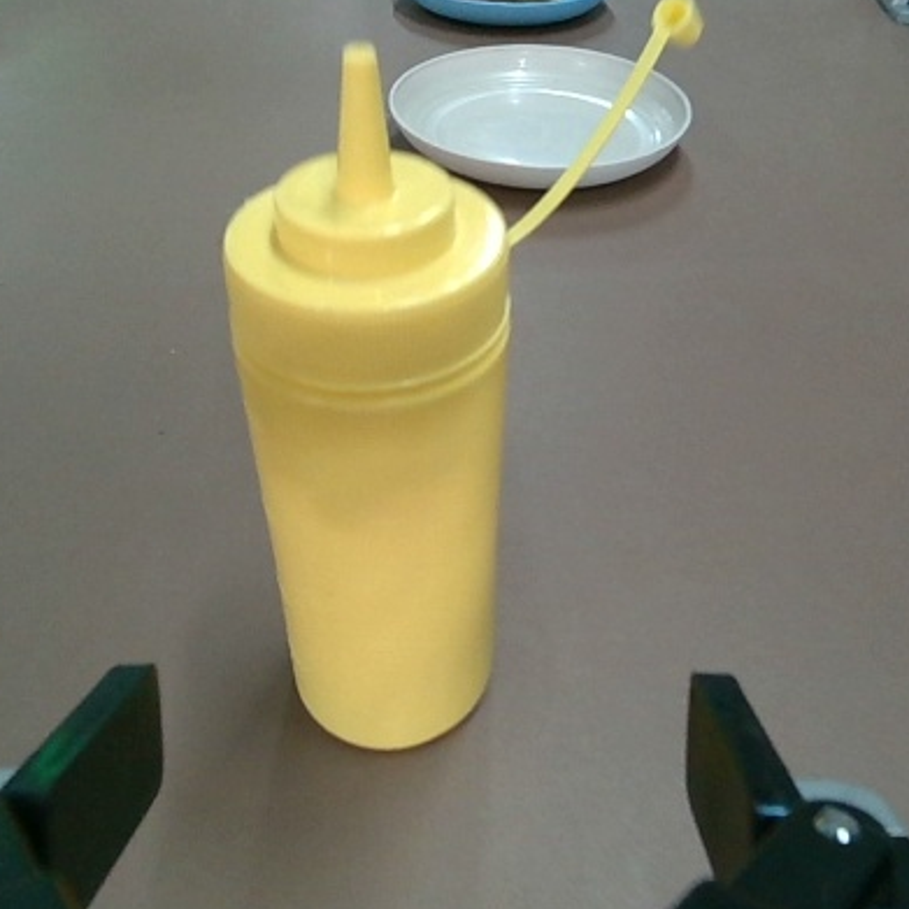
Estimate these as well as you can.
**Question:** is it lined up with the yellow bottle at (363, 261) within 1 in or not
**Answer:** nope

